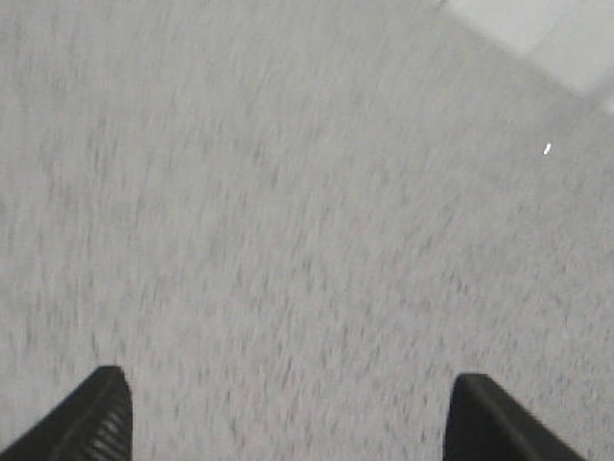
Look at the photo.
Q: Can you estimate how far the surface at 527,9 is from the surface at 524,431?
1. 197 cm 2. 99 cm 3. 50 cm 4. 25 cm
A: 3. 50 cm
Q: Can you estimate how far the surface at 401,343 is from the surface at 110,99?
1. 8 cm 2. 16 cm
A: 2. 16 cm
Q: Can you estimate how far the surface at 354,150 is from the surface at 229,361?
1. 26 cm 2. 15 cm
A: 2. 15 cm
Q: Looking at this photo, what's the depth of the surface at 401,343?
1. 16 cm 2. 8 cm 3. 30 cm
A: 3. 30 cm
